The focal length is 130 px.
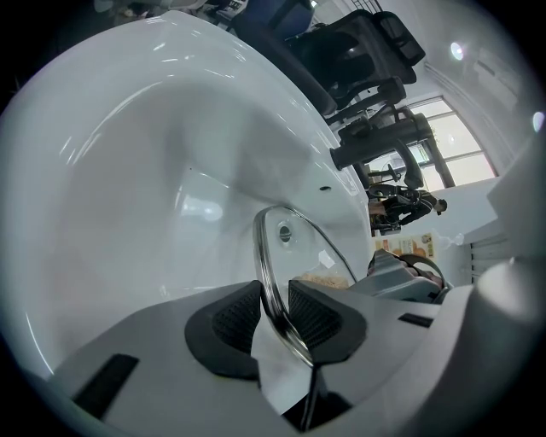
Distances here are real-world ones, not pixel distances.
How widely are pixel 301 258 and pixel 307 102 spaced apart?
0.308m

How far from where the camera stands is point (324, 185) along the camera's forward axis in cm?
21.7

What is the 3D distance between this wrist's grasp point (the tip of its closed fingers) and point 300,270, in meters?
0.187

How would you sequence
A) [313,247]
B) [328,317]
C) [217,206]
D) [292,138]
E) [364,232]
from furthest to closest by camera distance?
[364,232], [313,247], [217,206], [292,138], [328,317]

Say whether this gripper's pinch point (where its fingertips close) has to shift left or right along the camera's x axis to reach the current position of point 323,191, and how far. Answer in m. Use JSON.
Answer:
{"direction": "right", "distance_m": 0.087}

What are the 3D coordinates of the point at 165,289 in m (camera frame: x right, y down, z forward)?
(-0.110, 0.073, 0.099)

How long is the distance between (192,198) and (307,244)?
0.263 m

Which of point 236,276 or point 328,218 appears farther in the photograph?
point 328,218

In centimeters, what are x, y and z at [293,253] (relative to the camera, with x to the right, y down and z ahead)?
(4.6, 7.7, 27.5)

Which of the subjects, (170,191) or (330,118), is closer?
(170,191)

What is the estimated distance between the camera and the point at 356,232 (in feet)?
1.223

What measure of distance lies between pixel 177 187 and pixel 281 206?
0.587 feet

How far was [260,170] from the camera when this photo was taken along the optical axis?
0.175 m

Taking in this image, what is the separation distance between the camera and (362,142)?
0.560 ft

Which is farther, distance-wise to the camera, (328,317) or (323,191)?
(323,191)

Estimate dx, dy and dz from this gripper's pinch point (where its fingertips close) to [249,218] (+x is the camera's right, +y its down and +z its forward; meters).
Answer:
(-0.046, -0.052, 0.098)

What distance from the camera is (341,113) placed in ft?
1.464

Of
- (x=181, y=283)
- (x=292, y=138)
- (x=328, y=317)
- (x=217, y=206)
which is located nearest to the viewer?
(x=328, y=317)

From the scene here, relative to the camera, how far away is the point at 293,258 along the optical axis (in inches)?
10.62

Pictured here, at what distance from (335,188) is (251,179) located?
155 mm

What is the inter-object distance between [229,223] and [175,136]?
124 mm

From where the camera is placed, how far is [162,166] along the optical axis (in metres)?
0.097

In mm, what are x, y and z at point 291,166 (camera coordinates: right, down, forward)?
(26, -74, 176)

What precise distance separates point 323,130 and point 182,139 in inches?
8.63

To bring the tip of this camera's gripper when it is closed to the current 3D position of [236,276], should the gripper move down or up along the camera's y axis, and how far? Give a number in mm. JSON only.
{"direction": "down", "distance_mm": 29}

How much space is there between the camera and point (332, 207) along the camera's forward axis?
0.281 m

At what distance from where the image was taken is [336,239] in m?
0.377
